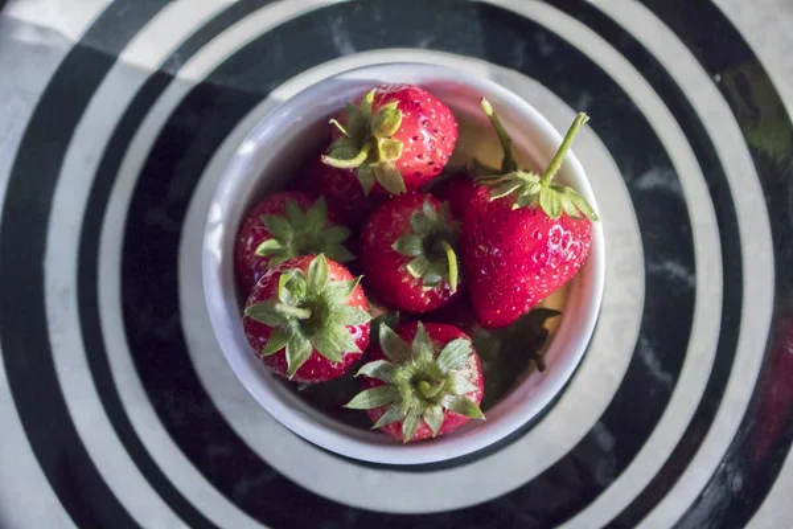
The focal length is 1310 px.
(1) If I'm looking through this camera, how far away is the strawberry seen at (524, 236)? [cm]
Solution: 35.5 centimetres
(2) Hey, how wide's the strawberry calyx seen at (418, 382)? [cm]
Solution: 3.4 centimetres
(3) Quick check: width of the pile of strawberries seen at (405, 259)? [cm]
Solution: 11.0 centimetres
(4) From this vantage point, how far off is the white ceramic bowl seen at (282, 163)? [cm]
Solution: 38.6 centimetres
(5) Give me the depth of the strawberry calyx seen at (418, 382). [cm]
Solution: 35.5 centimetres
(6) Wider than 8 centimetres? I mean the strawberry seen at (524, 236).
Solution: nope
